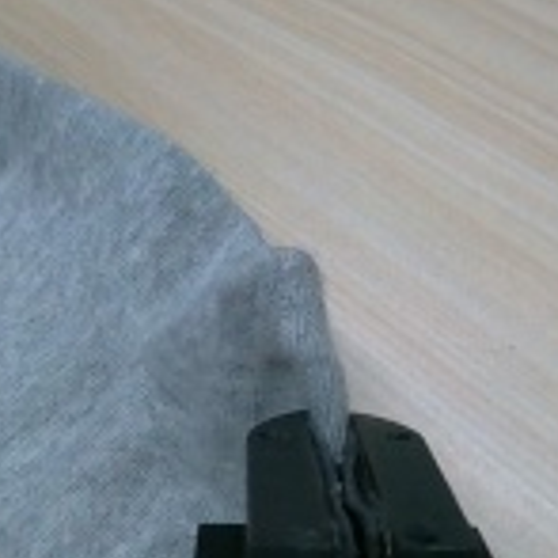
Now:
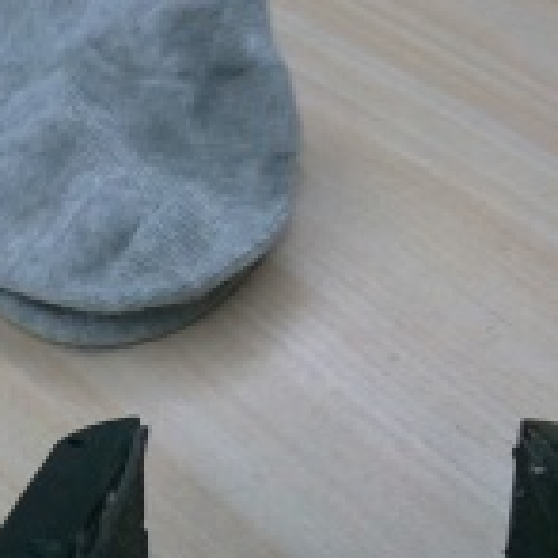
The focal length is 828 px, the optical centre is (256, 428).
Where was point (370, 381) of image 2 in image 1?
out of view
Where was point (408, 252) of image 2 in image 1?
out of view
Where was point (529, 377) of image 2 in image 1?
out of view
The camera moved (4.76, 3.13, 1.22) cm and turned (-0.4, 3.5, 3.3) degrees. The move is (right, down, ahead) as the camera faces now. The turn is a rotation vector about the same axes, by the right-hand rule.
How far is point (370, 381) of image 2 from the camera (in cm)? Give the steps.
Match in image 1: out of view, so can't triangulate
Depth by eye: about 14.9 cm
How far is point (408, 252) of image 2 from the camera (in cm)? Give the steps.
Match in image 1: out of view, so can't triangulate
Depth by eye: about 16.2 cm
